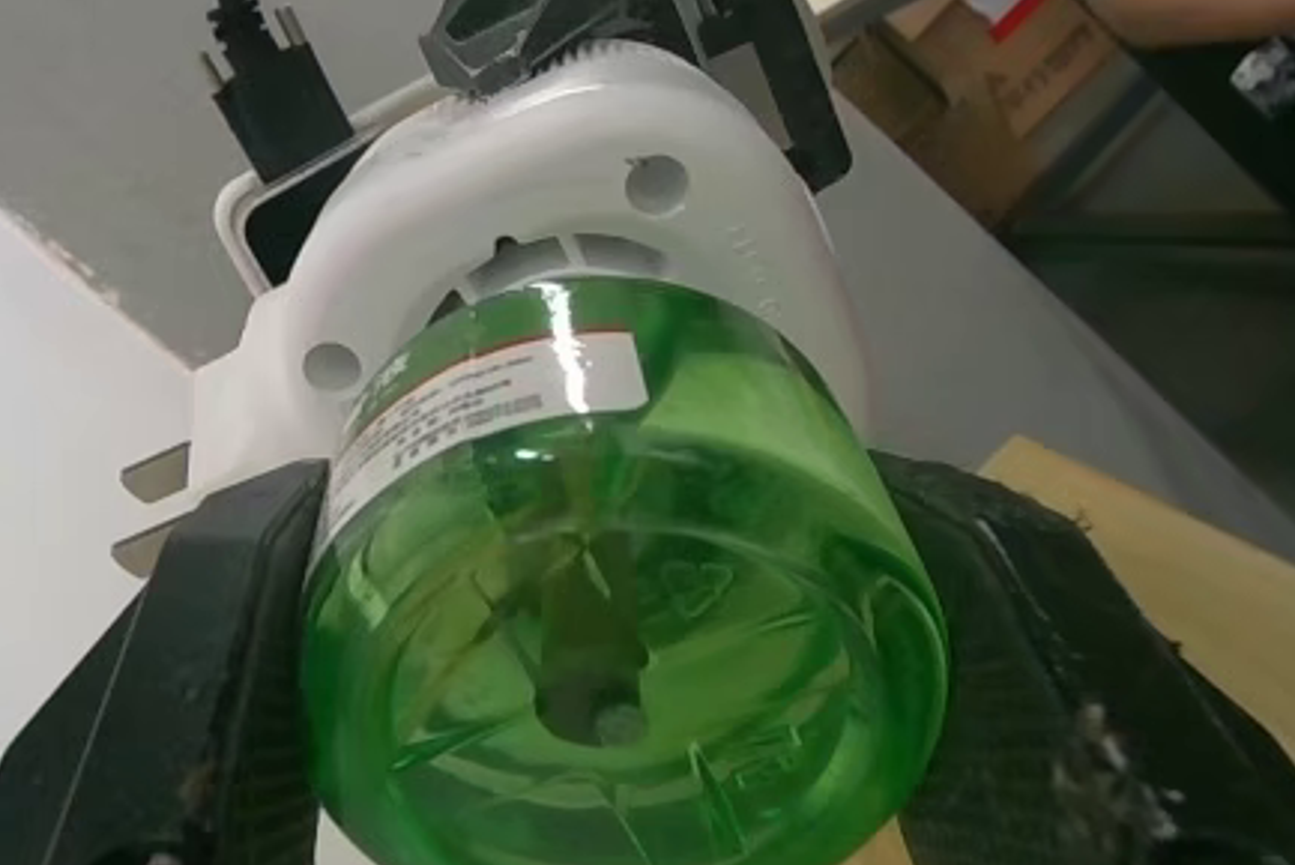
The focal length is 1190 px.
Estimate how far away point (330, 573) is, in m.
0.075
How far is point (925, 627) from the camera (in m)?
0.074
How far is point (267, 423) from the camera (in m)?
0.121
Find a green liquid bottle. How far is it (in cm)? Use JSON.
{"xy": [623, 662], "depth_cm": 7.6}
